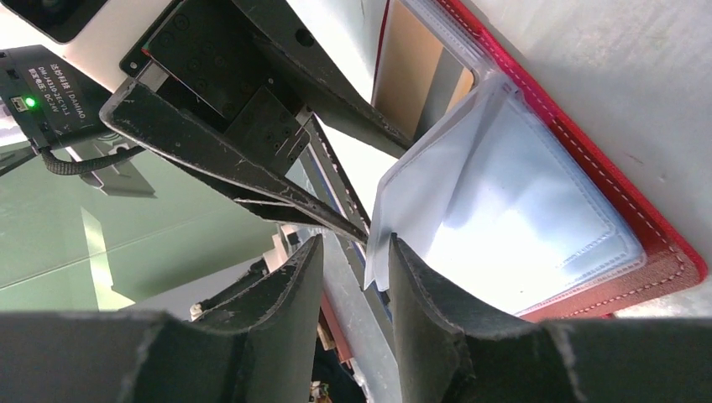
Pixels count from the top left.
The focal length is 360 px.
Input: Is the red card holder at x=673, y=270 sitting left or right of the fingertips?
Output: right
